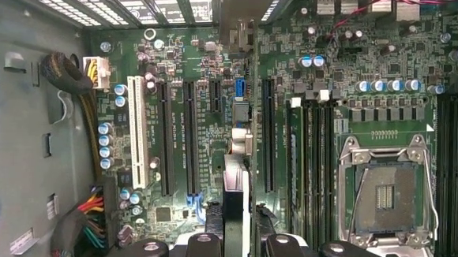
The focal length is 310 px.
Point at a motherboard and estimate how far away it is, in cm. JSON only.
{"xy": [329, 111], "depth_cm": 24.6}
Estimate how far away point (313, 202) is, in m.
0.25
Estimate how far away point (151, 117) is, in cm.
24.8
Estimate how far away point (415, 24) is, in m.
0.25
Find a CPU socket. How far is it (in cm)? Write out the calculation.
Pixel: (385, 201)
Endpoints: (386, 148), (388, 254)
Size in the image = √((388 − 386)² + (254 − 148)²) = 106 px
True size ≈ 8.6 cm
Depth = focal length × true size ÷ size in the image = 310 × 8.6 ÷ 106 = 25.2 cm
